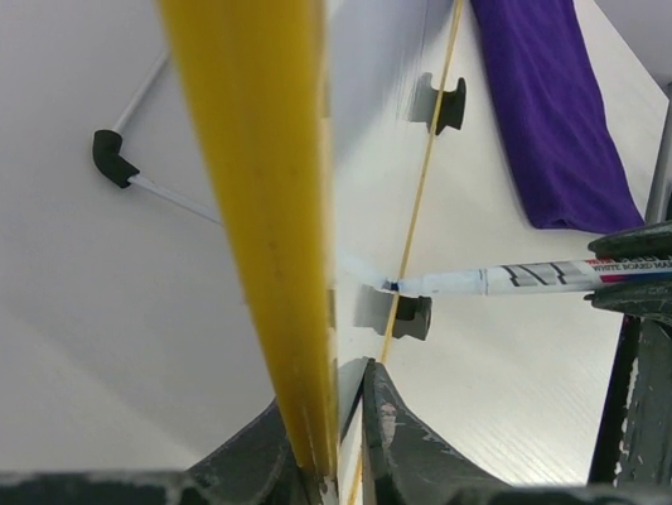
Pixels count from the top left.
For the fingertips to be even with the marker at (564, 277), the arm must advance 0.04 metres.
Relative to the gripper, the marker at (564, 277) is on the right.
